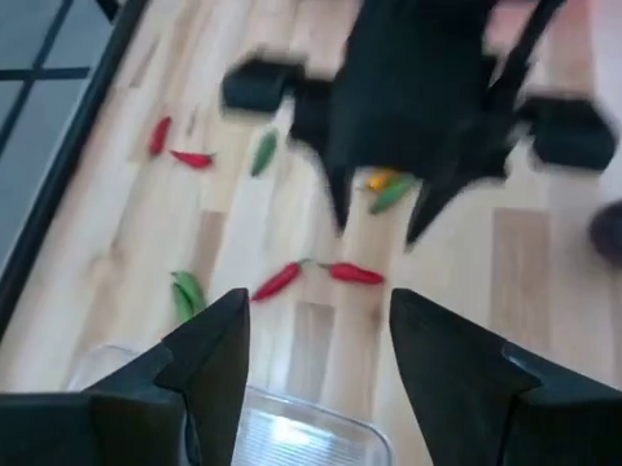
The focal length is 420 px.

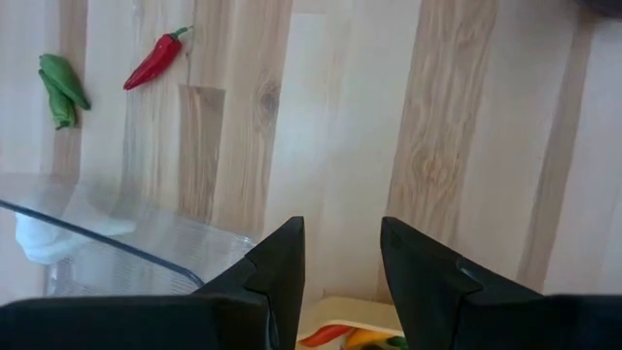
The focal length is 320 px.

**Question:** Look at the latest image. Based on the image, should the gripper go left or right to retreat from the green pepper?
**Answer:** right

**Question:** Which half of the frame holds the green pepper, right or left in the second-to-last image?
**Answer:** left

